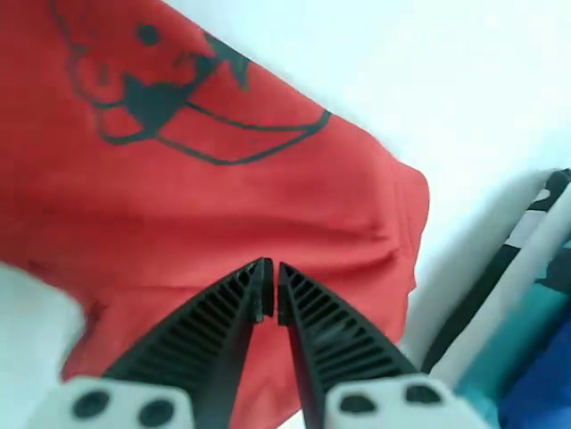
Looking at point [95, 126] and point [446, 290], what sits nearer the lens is point [95, 126].
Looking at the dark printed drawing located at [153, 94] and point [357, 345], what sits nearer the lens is point [357, 345].
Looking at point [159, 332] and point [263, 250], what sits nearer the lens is point [159, 332].
